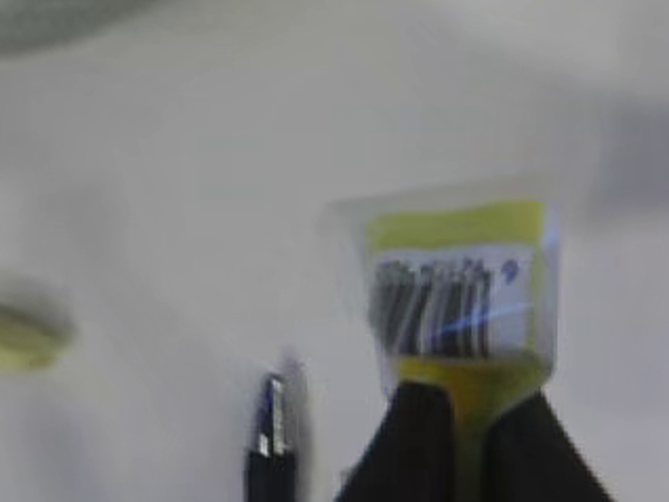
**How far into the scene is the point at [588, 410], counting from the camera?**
22.1cm

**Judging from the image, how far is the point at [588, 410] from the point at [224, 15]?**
11.8cm

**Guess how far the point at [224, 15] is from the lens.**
23.2cm

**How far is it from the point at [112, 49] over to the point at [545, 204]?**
10.4cm

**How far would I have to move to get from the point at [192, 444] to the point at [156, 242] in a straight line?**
4.8cm

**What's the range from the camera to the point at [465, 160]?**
22.1cm

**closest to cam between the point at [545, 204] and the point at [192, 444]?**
the point at [545, 204]

